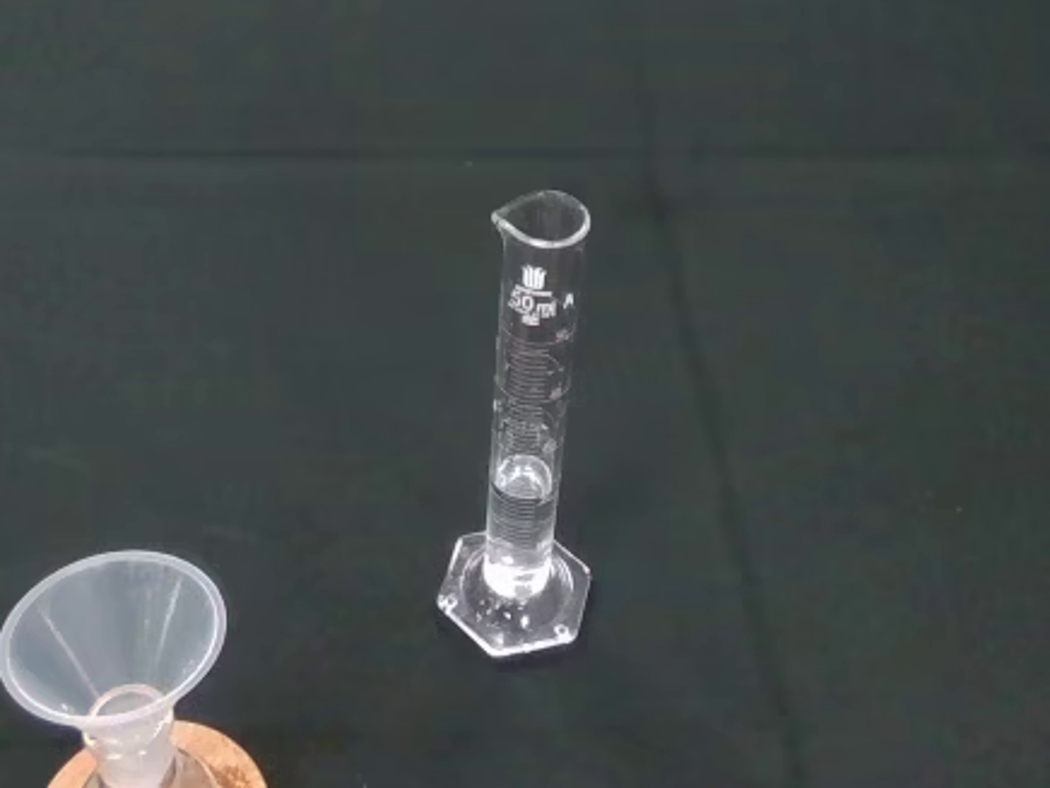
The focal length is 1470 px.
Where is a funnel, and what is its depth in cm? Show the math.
Position in the image: (114, 639)
Edge pixels: (22, 707), (210, 666)
Apparent size = √((210 - 22)² + (707 - 666)²) = 192 px
True size ≈ 5.2 cm
Distance = focal length · true size / apparent size = 1470 · 5.2 / 192 = 39.8 cm
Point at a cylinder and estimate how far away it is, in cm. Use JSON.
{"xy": [523, 432], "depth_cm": 51.3}
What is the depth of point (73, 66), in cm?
85.8
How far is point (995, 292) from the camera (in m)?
0.727
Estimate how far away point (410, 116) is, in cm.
82.7
